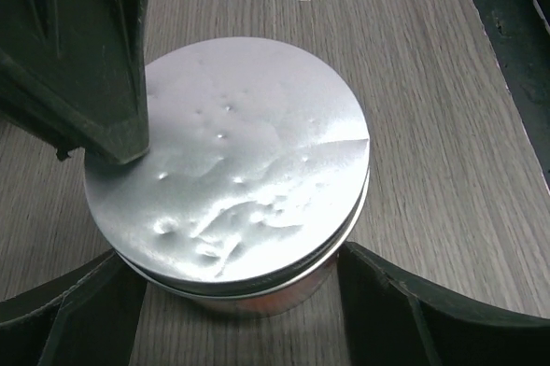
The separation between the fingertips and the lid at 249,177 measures 2.3 in.
